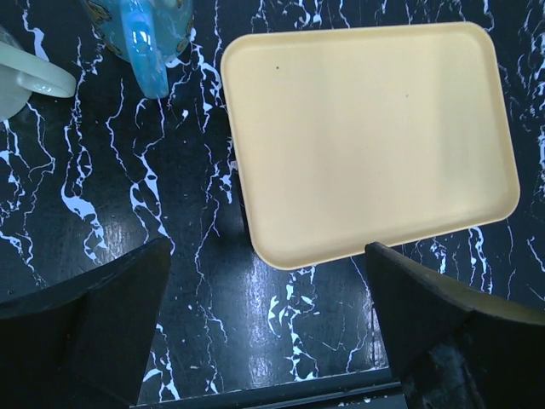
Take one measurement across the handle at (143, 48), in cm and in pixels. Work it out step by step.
True size ≈ 1.8 cm
Edges: (128, 51), (155, 46)
Apparent size = √((155 - 128)² + (51 - 46)²) = 27 px
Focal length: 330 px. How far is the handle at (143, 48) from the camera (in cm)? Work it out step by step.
Distance from the camera = focal length · true size / apparent size = 330 · 1.8 / 27 = 22.0 cm
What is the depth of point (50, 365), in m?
0.067
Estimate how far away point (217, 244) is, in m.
0.304
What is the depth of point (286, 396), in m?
0.314
